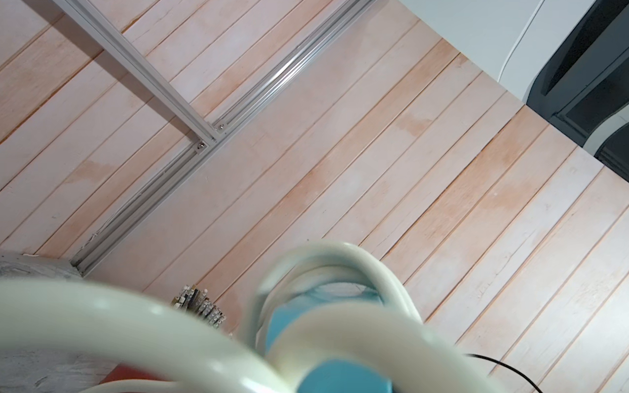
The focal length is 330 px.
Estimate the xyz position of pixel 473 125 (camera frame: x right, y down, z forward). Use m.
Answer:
(0.357, -0.149, 0.714)

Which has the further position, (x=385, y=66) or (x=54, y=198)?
(x=385, y=66)

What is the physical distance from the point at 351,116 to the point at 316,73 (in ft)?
0.433

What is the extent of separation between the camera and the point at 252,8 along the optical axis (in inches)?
25.12

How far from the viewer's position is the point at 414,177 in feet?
2.334

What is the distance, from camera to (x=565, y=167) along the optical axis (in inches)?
25.96

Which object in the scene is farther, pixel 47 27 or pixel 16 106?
pixel 16 106

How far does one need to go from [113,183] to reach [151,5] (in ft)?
1.115

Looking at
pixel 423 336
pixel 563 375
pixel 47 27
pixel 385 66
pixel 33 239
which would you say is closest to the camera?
pixel 423 336

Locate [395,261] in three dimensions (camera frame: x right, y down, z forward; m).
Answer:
(0.170, 0.127, 0.679)

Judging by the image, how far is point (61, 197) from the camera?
63.3 centimetres

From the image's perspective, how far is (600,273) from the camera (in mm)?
597

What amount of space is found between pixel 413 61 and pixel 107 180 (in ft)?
2.278

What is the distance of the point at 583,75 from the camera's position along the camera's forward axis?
2.116 m

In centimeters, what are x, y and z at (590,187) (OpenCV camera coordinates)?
(57.0, -1.8, 64.0)

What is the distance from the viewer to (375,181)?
0.723m

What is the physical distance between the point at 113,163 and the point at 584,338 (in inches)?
36.78

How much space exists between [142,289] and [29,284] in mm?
782

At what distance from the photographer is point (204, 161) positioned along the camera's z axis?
0.779 metres

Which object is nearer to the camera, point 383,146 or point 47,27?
point 47,27

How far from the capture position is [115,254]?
29.96 inches

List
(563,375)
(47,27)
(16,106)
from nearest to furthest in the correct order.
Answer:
1. (47,27)
2. (16,106)
3. (563,375)

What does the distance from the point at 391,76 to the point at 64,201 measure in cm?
70.3
